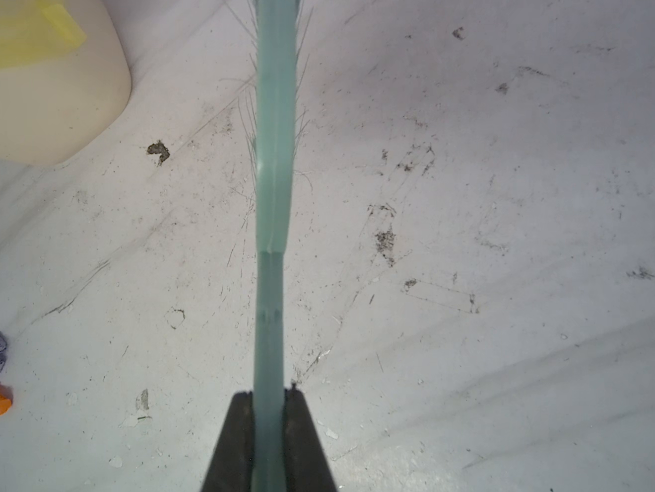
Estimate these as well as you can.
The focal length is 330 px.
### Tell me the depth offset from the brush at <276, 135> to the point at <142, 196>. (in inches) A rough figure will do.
About 10 inches further away.

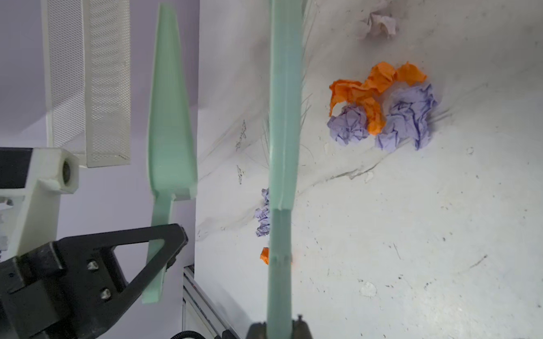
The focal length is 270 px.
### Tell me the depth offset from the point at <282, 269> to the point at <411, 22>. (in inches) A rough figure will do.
About 5 inches further away.

